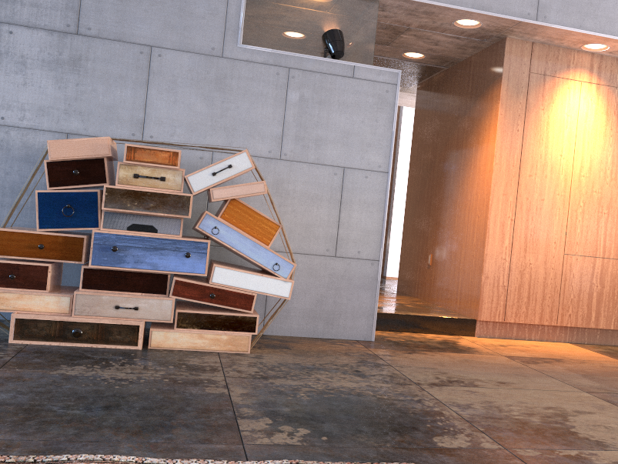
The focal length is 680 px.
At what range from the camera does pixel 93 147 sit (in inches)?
167

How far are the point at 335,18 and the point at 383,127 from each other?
935 mm

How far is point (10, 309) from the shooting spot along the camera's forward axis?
13.7 ft

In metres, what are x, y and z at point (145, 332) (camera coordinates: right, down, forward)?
(-1.07, 0.66, 4.56)

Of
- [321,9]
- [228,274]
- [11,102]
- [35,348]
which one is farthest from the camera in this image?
[321,9]

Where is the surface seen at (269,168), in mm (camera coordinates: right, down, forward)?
(-293, -481, 5164)

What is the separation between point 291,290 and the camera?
447 cm

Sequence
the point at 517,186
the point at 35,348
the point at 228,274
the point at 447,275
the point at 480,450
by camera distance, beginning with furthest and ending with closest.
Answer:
the point at 447,275 → the point at 517,186 → the point at 228,274 → the point at 35,348 → the point at 480,450

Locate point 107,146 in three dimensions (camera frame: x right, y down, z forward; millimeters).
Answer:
(-1229, -522, 4261)

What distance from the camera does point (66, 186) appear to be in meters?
4.26

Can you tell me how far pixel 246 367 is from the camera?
3.99 meters

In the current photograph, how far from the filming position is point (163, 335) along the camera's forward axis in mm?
4306

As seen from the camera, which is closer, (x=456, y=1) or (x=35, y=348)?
(x=35, y=348)

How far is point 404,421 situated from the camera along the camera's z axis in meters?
3.12

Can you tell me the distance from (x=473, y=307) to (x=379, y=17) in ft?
8.90

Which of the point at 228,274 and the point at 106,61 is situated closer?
the point at 228,274

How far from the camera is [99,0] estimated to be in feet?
16.1

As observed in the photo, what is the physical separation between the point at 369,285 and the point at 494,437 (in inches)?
95.7

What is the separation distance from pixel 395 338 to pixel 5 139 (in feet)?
10.7

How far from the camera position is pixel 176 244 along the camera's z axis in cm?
433

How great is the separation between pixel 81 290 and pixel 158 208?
69 cm

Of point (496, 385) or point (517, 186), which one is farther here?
point (517, 186)

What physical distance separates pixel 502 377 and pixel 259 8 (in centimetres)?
323
